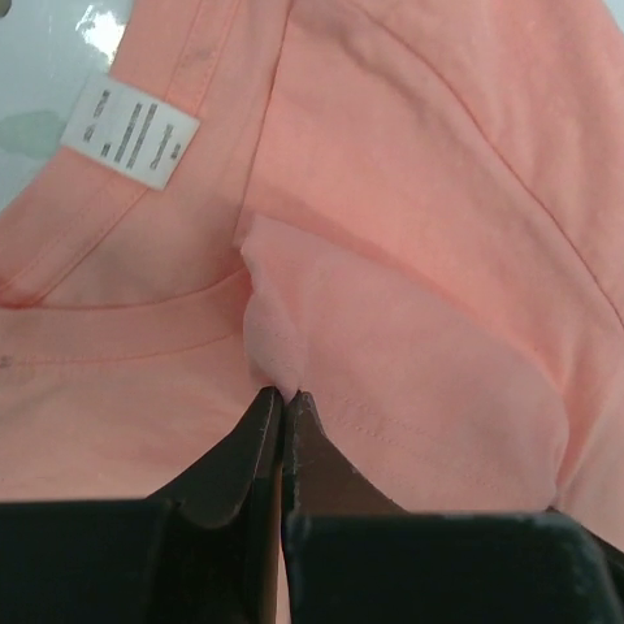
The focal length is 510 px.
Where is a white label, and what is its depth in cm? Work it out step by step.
Position in the image: (125, 129)
Opposite edges: (110, 168), (146, 95)
Size in pixels = √((146 − 110)² + (168 − 95)²) = 81 px
Actual size ≈ 2.5 cm
Depth = focal length × actual size ÷ size in pixels = 510 × 2.5 ÷ 81 = 15.7 cm
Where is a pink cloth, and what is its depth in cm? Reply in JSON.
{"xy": [466, 200], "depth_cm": 19.4}
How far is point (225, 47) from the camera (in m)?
0.160
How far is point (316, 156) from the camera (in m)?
0.177
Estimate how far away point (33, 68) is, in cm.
14.9
